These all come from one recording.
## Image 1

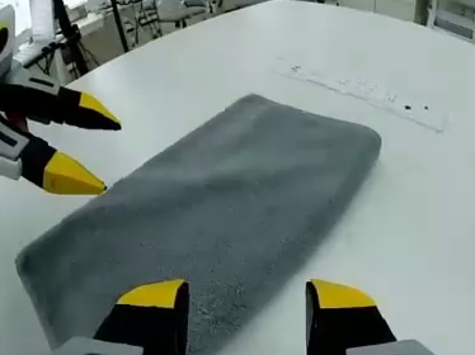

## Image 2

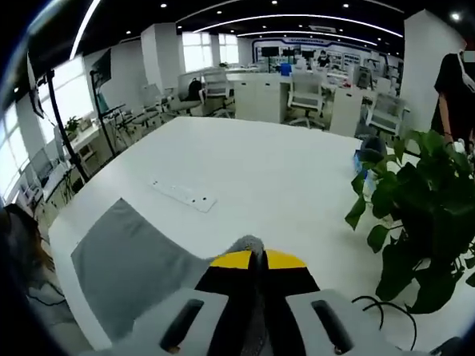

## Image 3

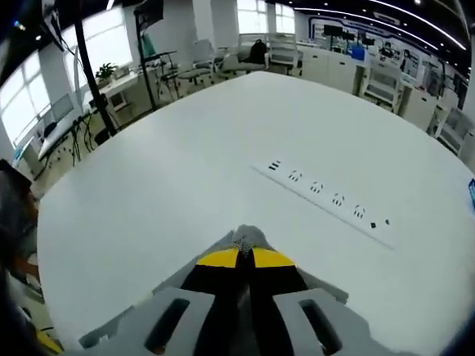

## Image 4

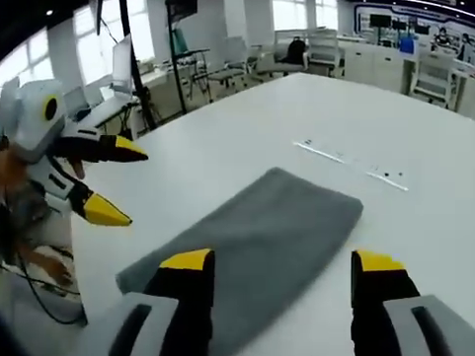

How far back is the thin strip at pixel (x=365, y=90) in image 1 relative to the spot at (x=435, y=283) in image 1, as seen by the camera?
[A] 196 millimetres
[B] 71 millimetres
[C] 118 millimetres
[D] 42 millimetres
[A]
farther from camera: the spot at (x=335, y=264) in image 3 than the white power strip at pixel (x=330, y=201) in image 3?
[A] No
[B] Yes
[A]
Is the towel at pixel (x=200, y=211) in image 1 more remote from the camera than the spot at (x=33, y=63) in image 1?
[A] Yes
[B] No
[B]
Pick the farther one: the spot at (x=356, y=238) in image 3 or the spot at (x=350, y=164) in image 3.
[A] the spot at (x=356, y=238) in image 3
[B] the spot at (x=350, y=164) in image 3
[B]
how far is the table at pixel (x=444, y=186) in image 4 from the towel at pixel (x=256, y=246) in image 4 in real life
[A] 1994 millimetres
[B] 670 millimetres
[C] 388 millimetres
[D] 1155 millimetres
[C]
